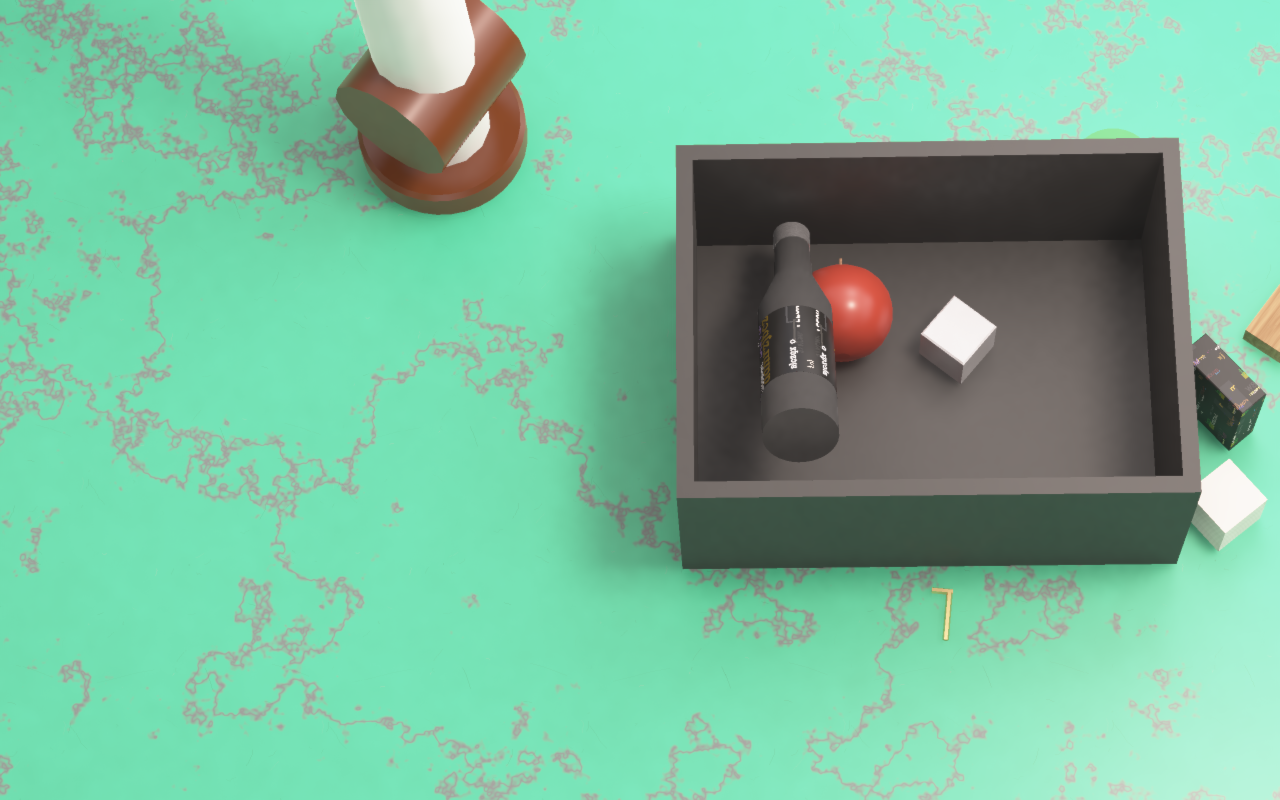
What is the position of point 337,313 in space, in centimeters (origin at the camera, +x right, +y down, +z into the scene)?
(-25.5, -7.3, 277.1)

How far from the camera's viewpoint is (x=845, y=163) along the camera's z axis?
2629 mm

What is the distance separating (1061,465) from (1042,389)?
68 millimetres

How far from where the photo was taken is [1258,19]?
9.317 ft

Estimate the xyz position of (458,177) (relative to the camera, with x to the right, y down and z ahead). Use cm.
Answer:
(-15.3, -18.8, 277.5)

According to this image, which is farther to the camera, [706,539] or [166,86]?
[166,86]

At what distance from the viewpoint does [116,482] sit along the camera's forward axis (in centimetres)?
272.3

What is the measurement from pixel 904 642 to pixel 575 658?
26.5 centimetres

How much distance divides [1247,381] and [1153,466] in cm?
11.4

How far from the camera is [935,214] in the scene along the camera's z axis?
8.919ft

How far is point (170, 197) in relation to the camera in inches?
110.92

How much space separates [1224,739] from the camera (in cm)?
260.6

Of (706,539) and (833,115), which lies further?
(833,115)

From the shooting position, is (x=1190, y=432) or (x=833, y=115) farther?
(x=833, y=115)

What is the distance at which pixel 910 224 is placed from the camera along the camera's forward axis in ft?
8.980

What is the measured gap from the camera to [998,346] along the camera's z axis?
2.734m

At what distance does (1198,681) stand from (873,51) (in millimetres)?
619
